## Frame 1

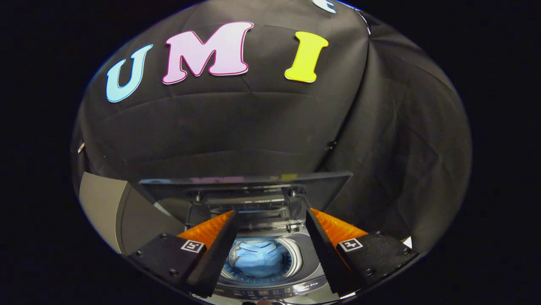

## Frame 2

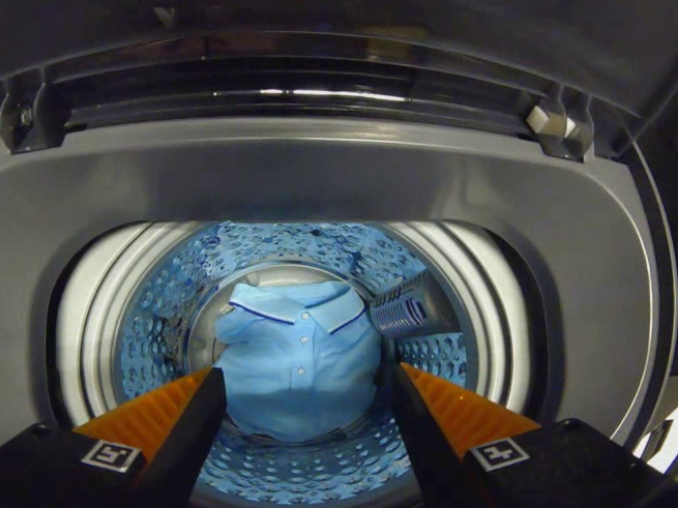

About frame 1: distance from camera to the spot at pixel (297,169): 88 cm.
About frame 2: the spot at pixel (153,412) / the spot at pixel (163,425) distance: 1 cm.
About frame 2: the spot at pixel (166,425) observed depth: 9 cm.
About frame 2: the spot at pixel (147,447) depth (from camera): 7 cm.
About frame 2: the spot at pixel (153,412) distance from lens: 10 cm.
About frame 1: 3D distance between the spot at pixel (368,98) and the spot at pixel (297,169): 66 cm.
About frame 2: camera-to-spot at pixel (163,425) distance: 9 cm.
